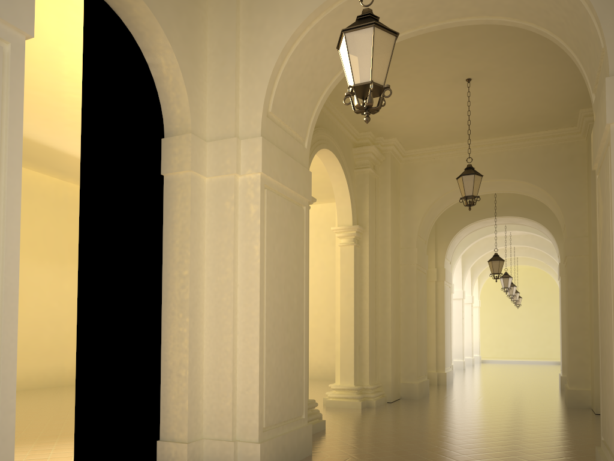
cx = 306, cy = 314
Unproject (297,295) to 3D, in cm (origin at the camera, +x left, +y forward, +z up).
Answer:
(13, 711, 25)

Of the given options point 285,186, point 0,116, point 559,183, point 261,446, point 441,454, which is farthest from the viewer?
point 559,183

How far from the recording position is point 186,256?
6.10 metres

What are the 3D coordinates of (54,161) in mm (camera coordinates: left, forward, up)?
(7320, 15244, 4443)

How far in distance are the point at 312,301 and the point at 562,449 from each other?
13.1 meters

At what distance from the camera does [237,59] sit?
20.8ft

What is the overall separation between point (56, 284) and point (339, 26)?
13.7 meters

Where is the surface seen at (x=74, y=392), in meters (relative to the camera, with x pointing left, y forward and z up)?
(6.75, 15.25, -2.26)

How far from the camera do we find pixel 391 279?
13240 millimetres

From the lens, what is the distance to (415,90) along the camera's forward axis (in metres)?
10.6

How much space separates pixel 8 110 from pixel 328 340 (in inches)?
663

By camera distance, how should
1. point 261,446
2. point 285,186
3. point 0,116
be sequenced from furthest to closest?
point 285,186, point 261,446, point 0,116

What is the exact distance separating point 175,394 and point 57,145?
10.9m

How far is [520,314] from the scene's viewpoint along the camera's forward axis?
3761cm

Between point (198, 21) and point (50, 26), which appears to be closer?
point (198, 21)

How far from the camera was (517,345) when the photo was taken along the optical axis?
1480 inches

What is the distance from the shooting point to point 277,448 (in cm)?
639

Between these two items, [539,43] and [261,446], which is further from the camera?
[539,43]

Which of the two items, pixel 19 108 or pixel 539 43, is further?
pixel 539 43

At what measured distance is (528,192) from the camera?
1382 centimetres

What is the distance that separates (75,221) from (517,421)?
1489 cm

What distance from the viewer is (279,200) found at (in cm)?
664

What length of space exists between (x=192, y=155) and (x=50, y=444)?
4950mm
